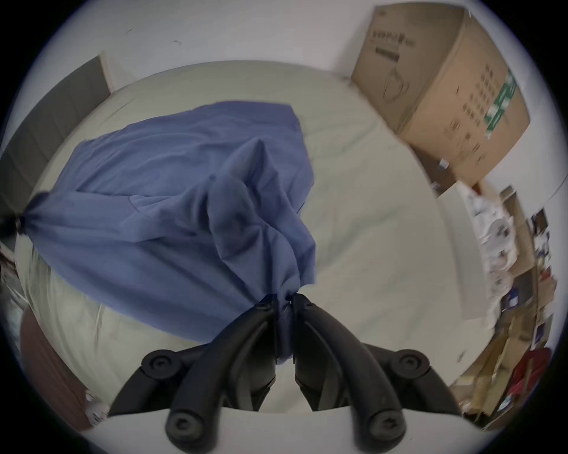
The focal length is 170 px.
true distance pixel <368, 271> to pixel <358, 151>: 213 millimeters
farther item, pixel <185, 186> vs pixel <401, 194>: pixel <401, 194>
distant one of pixel <358, 151>, pixel <360, 196>: pixel <358, 151>
pixel <359, 106> farther than pixel <339, 144> by: 125 millimeters
dist pixel <360, 196> to pixel <185, 186>: 229 millimeters
pixel <368, 271> depth value: 175 millimeters
